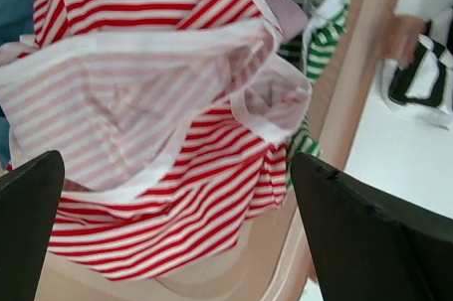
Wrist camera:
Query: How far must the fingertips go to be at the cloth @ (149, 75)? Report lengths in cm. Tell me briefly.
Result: 10.8 centimetres in a straight line.
